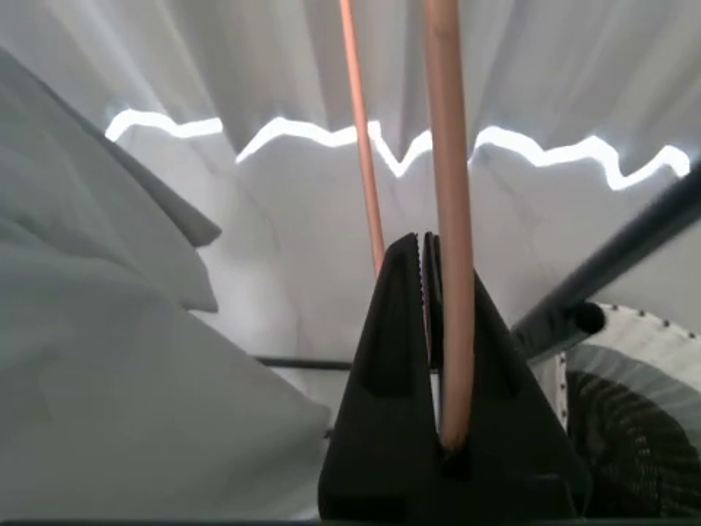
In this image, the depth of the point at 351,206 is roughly 120.7 centimeters.
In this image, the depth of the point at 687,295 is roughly 107.1 centimeters.
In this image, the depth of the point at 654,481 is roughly 84.7 centimeters.
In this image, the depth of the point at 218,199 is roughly 123.7 centimeters.
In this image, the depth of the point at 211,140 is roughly 129.2 centimeters.
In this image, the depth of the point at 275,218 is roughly 120.9 centimeters.
